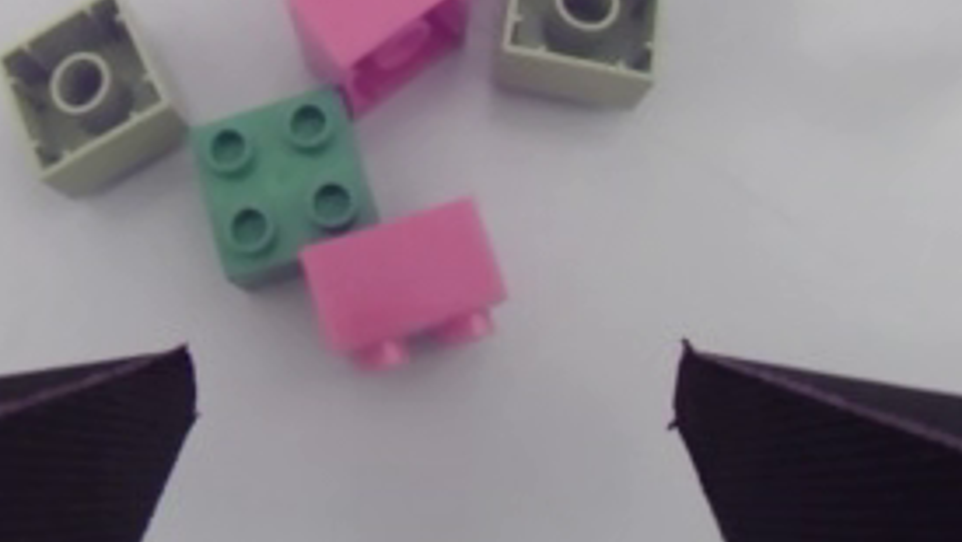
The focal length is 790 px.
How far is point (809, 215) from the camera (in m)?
0.168
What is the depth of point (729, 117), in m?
0.174
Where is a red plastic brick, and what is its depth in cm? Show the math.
Pixel: (407, 277)
Edges: (314, 317), (494, 260)
Size in the image = sqrt((494 - 314)**2 + (317 - 260)**2) = 189 px
Actual size ~ 3.2 cm
Distance from the camera = focal length * actual size / size in the image = 790 * 3.2 / 189 = 13.4 cm
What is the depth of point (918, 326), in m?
0.162
